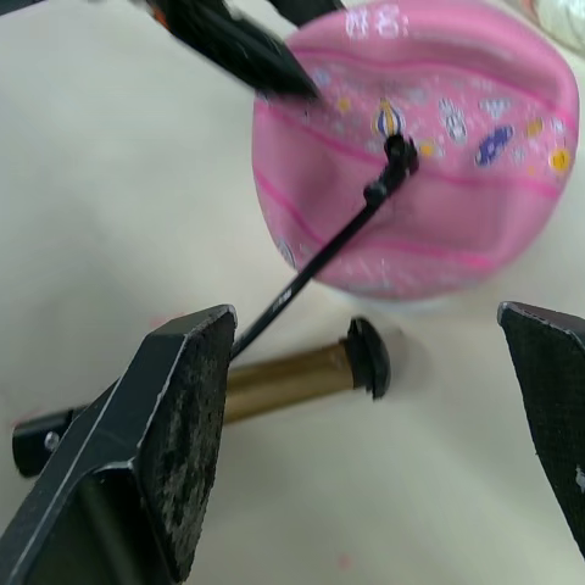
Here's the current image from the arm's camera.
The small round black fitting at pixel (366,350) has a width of 2.0 centimeters.
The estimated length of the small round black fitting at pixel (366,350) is 4.5 centimeters.
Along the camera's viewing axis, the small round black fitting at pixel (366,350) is 25.1 centimeters out.
